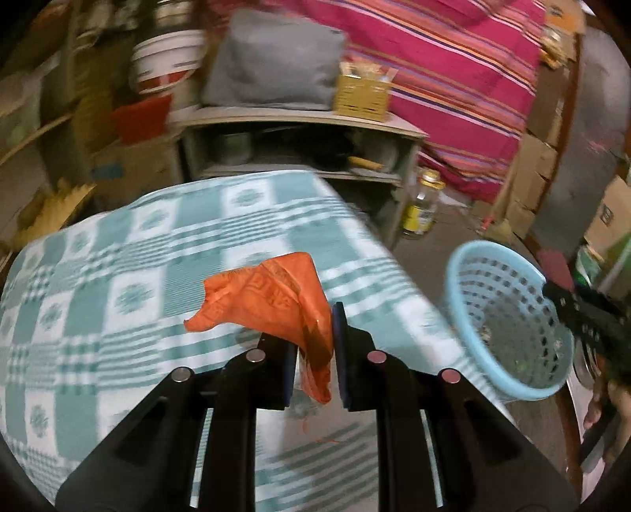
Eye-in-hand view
### Find the real distance, not the image one, between the surface at (x=399, y=352) and the checked counter at (x=118, y=315).
[A] 29.3 centimetres [B] 15.3 centimetres
[A] 29.3 centimetres

### Which is nearer in depth, the checked counter at (x=118, y=315) or the surface at (x=428, y=192)?
[A] the surface at (x=428, y=192) [B] the checked counter at (x=118, y=315)
[B] the checked counter at (x=118, y=315)

### So which is further, the surface at (x=508, y=360) or the surface at (x=360, y=125)?
[A] the surface at (x=360, y=125) [B] the surface at (x=508, y=360)
[A] the surface at (x=360, y=125)

### Tell me how far into the scene the surface at (x=154, y=277) sits, measured from the camera.
[A] 24.1 centimetres [B] 49.8 centimetres
[A] 24.1 centimetres

### What's the distance from my viewpoint to the surface at (x=331, y=217)?
[A] 148.7 centimetres [B] 34.2 centimetres [C] 71.3 centimetres
[B] 34.2 centimetres

